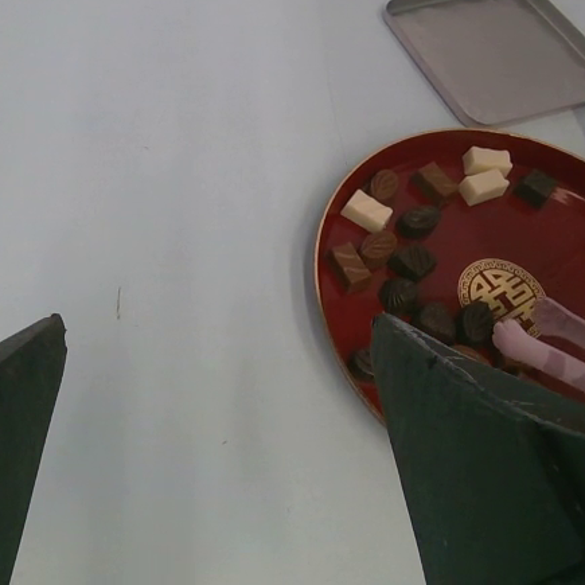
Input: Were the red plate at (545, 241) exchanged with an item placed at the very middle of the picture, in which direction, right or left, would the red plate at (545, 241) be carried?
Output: Left
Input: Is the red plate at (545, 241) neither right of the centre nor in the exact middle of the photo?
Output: No
